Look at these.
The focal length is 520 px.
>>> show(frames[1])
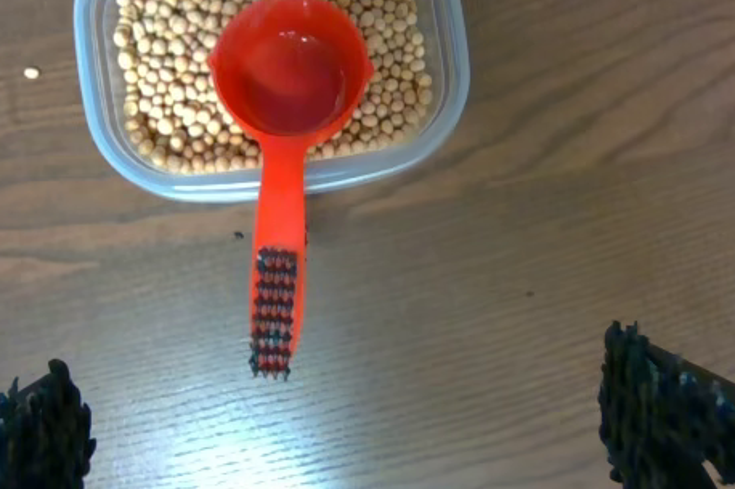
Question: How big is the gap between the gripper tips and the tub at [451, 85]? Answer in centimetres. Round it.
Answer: 16

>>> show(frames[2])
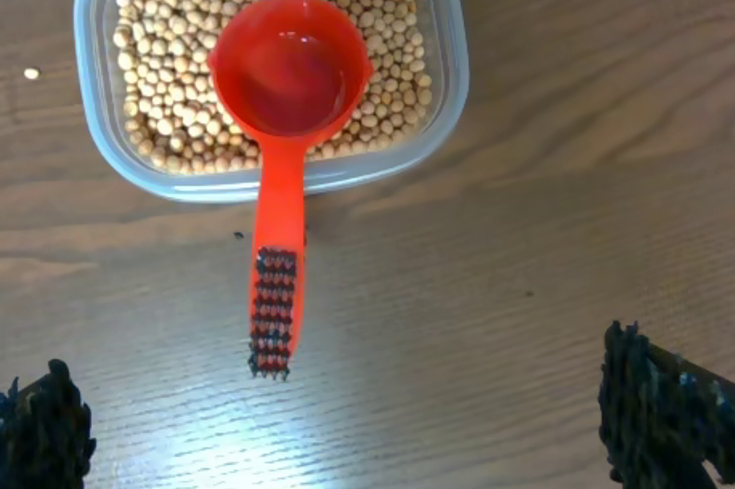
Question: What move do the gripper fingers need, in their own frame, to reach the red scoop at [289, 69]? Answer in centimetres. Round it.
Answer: 2 to the left / 3 up / 16 forward

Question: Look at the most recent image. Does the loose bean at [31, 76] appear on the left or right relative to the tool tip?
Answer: left

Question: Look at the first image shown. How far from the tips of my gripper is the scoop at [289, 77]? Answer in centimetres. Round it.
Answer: 16

